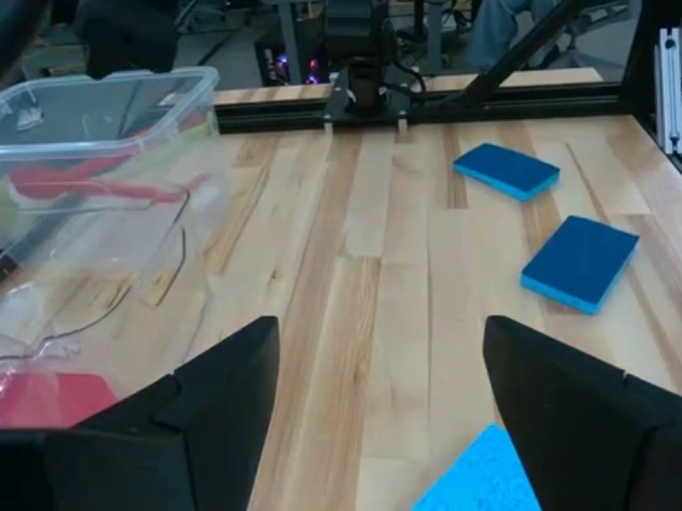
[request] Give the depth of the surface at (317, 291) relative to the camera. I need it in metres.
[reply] 0.419 m
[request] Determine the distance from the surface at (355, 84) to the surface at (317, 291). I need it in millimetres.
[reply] 356 mm
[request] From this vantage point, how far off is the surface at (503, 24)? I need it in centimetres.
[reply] 221.9 cm
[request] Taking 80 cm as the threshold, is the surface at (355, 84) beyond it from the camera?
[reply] no
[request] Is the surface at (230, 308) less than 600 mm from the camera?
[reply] yes
